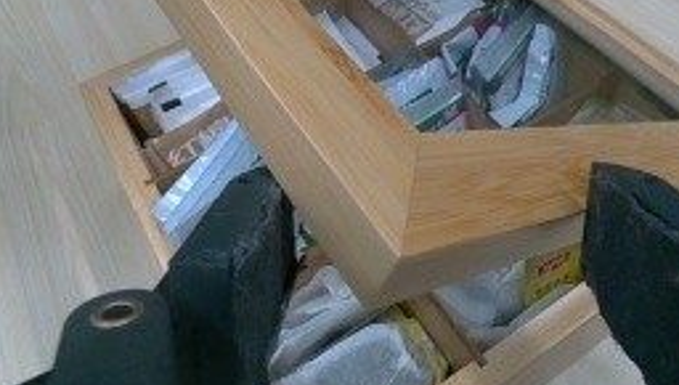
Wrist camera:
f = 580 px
The surface at column 643, row 205 appears at a camera distance of 8 centimeters.
The distance of the surface at column 258, row 157 from the surface at column 507, row 65 is about 12 centimeters.
The distance between the lens and the surface at column 507, row 65 is 26 centimeters.
The surface at column 409, row 311 has a depth from the camera of 24 centimeters.
Seen from the camera, the surface at column 91, row 179 lies at a depth of 36 centimeters.
When the surface at column 131, row 309 and the surface at column 643, row 157 are compared by camera distance, the farther is the surface at column 643, row 157.
